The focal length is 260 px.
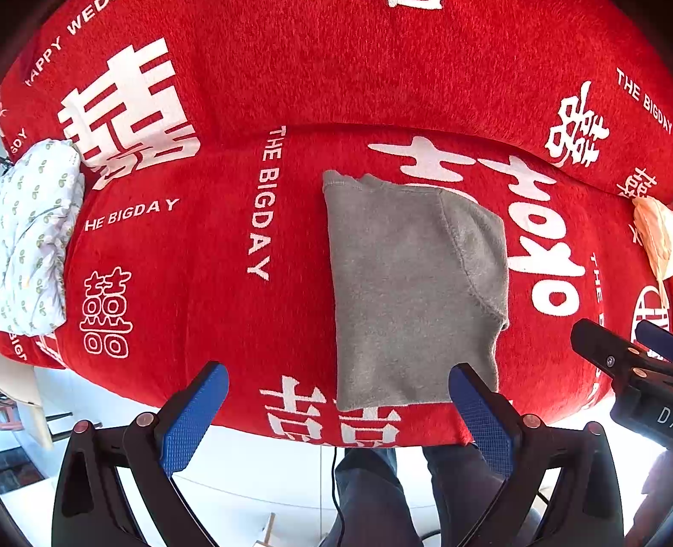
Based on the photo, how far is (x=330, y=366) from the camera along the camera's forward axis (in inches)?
12.72

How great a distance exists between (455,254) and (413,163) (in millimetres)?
183

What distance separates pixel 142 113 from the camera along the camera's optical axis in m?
0.330

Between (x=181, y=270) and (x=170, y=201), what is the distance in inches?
5.79

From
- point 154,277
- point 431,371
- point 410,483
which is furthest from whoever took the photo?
point 410,483

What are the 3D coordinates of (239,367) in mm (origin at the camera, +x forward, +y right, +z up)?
(339, -136, -131)

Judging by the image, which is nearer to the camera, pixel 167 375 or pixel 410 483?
pixel 167 375

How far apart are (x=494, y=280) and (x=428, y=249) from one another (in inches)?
3.86

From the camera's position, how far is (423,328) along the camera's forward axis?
0.279 metres

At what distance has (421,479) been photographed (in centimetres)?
72.5

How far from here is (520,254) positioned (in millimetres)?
339

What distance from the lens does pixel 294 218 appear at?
37.6 centimetres

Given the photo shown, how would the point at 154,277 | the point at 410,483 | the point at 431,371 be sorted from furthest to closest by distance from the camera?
1. the point at 410,483
2. the point at 154,277
3. the point at 431,371

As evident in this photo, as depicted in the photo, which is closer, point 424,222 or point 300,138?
point 424,222

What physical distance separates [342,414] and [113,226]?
0.562 meters

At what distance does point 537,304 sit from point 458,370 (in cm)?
33.4

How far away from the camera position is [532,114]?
0.928 feet

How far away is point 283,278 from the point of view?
1.157ft

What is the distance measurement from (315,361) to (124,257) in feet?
1.329

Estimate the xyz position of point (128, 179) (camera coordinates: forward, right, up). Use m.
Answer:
(0.436, -0.468, 0.222)

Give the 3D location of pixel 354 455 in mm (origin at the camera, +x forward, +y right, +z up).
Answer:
(449, 38, -369)

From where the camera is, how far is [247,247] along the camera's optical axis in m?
0.373

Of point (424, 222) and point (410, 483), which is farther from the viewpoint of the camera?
point (410, 483)
